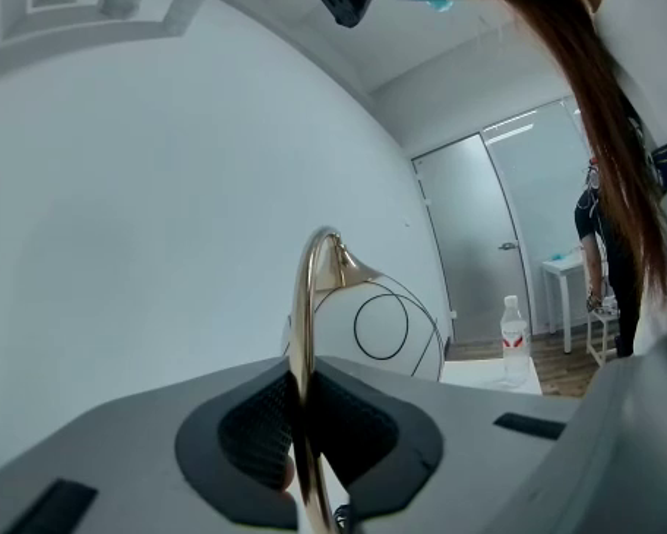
The extra depth of the point at (452, 139) over the point at (171, 313) is 1.78 meters.
For the point at (473, 245) versus the point at (353, 101), the deeper object is the point at (473, 245).
The point at (473, 321) is more remote from the camera than the point at (340, 56) by 0.68 meters.
